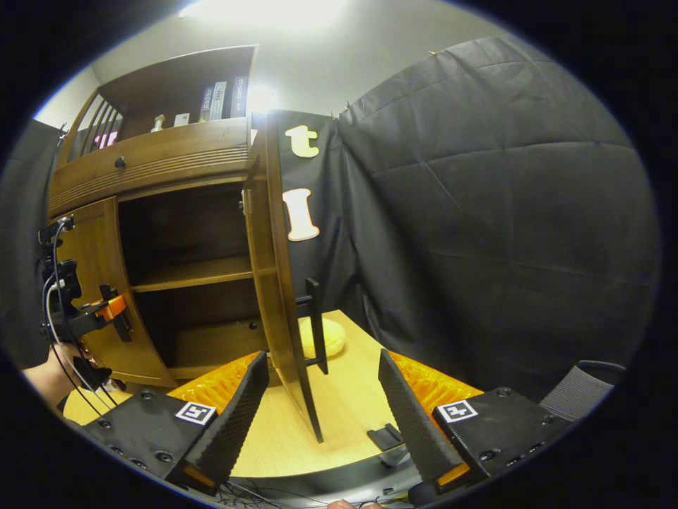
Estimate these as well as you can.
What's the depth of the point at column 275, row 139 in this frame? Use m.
0.152 metres, roughly.

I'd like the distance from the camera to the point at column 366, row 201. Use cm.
I'd say 112.9 centimetres.

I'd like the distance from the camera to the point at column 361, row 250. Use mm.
I'd estimate 1152 millimetres.

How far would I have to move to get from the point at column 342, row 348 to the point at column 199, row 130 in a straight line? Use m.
About 0.771 metres, straight-line.

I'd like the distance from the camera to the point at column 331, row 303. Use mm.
It's about 1287 millimetres away.

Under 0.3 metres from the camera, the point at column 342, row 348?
No.

